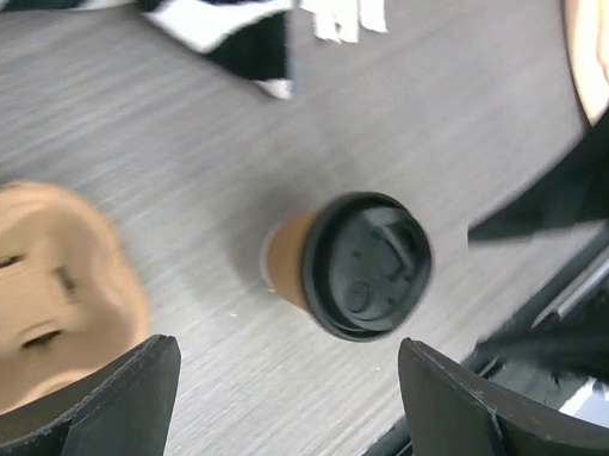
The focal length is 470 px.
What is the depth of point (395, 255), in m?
0.272
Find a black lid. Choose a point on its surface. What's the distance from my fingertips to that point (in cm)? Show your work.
Where the fingertips would meet: at (287, 345), depth ≈ 14.9 cm
Black lid: at (366, 256), depth ≈ 26.2 cm
Forward = object depth − fingertip depth = 26.2 − 14.9 = 11.3 cm
Right of the fingertips ≈ 4.2 cm
Down from the fingertips ≈ -3.6 cm
Total distance = √(forward² + right² + down²) = √(11.3² + 4.2² + (-3.6)²) = 12.6 cm
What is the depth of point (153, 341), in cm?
13.3
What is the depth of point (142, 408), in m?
0.112
